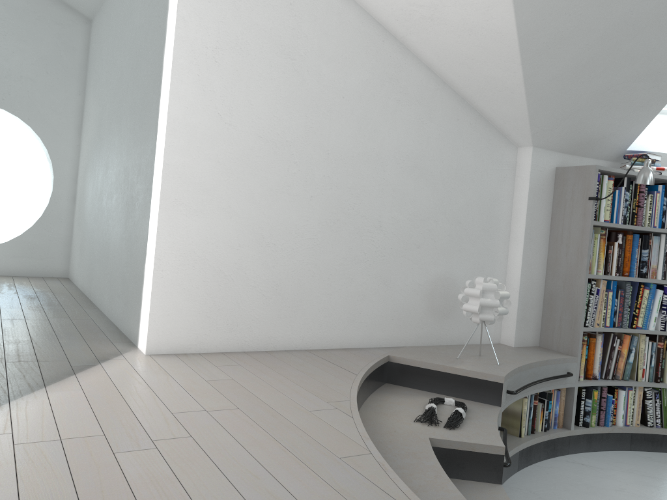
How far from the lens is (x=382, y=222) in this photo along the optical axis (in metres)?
3.73

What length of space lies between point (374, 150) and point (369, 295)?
3.04 ft

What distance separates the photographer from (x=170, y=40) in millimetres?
3044

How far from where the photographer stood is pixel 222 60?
10.3ft

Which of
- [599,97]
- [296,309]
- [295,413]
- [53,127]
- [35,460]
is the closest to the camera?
[35,460]

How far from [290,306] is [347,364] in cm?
50

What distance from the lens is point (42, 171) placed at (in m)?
9.24

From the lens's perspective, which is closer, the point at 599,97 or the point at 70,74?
the point at 599,97

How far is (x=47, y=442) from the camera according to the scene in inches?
70.4

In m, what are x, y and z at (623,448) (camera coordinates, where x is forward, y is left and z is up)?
(4.26, -2.13, -1.59)

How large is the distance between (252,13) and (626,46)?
87.0 inches

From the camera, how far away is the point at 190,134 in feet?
10.0

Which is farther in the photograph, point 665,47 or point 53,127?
point 53,127

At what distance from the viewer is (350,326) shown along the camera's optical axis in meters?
3.64

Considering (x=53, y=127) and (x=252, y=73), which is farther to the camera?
(x=53, y=127)

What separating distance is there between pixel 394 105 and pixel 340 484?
2.60 meters

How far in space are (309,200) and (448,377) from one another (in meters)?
1.33

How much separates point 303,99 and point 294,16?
1.54 feet

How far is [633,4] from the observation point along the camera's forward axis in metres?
3.14

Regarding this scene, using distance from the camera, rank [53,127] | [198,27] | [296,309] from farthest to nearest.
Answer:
[53,127]
[296,309]
[198,27]

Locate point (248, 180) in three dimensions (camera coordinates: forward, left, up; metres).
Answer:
(3.24, 0.48, 0.30)

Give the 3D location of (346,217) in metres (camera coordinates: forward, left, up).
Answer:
(3.58, -0.08, 0.10)

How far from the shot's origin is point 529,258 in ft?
14.0
